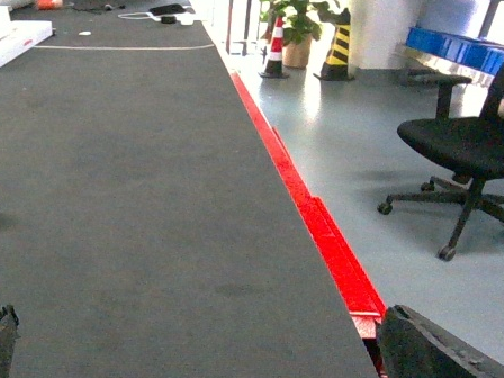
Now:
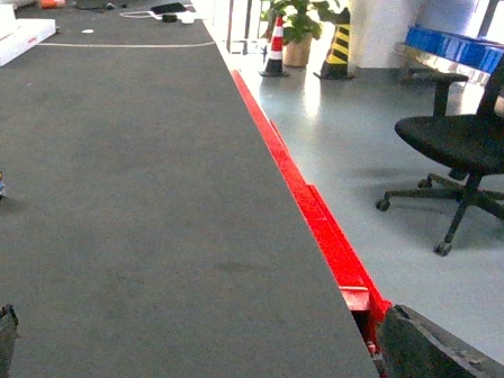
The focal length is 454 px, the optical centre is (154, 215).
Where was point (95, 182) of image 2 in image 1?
[89, 195]
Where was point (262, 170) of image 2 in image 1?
[265, 181]
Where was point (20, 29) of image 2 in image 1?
[16, 31]
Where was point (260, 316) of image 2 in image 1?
[265, 347]
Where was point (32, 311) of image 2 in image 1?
[19, 341]
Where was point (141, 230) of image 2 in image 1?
[137, 248]
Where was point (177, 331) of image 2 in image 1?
[175, 364]
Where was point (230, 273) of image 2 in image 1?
[232, 297]
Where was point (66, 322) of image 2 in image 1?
[56, 354]
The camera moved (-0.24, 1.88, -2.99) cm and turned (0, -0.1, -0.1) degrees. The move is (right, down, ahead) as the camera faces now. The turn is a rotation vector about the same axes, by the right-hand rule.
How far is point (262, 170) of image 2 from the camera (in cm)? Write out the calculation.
Same point in image 1: (265, 181)
Lens distortion: small
Corrected for the turn = (265, 181) rotated by (0, 0.1, 0.1) degrees = (266, 181)
Shift in y = 181 − 170 = 11 px
Pixels from centre = 181 − 215 = -34 px
Depth = (focal length × move down − pixels from centre × move ahead) / shift = (454 × 1.88 − (-34) × (-2.99)) / 11 = (853.52 − 101.66) / 11 = 751.86 / 11 = 68.4 cm
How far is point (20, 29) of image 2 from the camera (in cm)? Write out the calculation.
Same point in image 1: (16, 31)
Lens distortion: small
Corrected for the turn = (16, 31) rotated by (0, 0.1, 0.1) degrees = (17, 31)
Shift in x = 17 − 20 = -3 px, too small to triangulate
Depth by eye ≈ 141.8 cm
